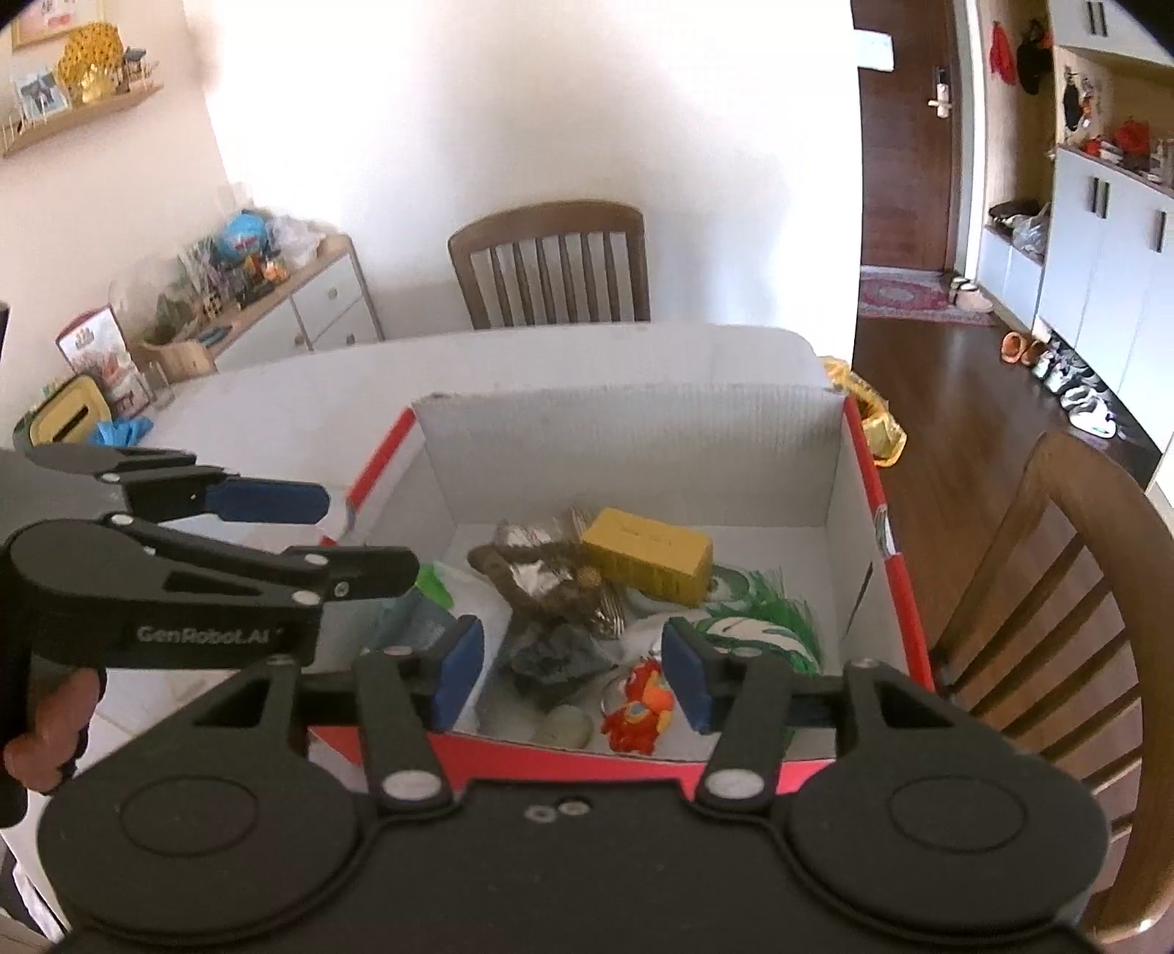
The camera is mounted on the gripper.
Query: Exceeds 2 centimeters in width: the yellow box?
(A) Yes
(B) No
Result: A
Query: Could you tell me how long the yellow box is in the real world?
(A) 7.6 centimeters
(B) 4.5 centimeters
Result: A
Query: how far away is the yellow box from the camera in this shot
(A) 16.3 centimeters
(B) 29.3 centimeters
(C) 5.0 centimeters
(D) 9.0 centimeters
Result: B
